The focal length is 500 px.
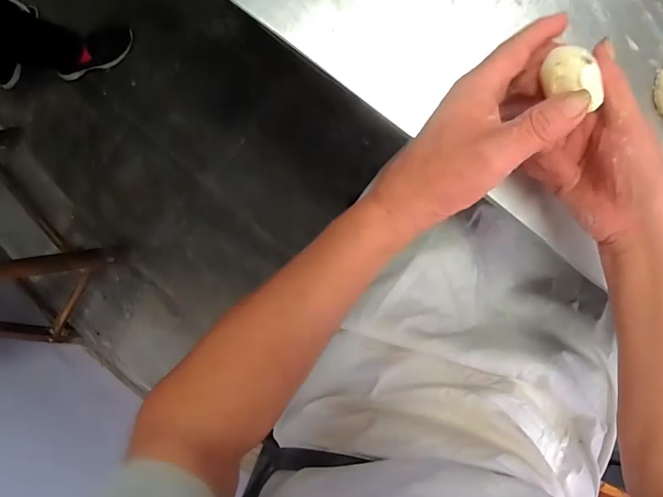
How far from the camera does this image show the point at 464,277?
1.633 feet

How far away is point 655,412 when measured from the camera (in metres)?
0.278

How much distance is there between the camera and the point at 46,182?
1.219 metres

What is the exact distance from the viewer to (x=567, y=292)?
1.871 ft

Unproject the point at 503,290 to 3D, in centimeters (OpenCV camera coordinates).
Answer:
(19.9, 5.2, 55.5)

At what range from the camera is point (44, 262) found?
1.263 m

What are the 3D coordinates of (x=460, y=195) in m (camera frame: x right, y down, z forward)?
(0.071, -0.030, 0.268)

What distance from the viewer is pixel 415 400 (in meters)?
0.421

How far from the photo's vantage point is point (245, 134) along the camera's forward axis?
121.4 centimetres

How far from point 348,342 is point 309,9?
11.60 inches

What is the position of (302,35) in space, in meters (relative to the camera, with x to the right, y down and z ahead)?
(-0.029, -0.166, 0.369)

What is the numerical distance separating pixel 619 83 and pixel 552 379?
1.050ft

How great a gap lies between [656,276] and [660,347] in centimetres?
5.1

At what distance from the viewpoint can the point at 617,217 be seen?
0.929 feet

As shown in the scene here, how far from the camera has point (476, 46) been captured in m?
0.360
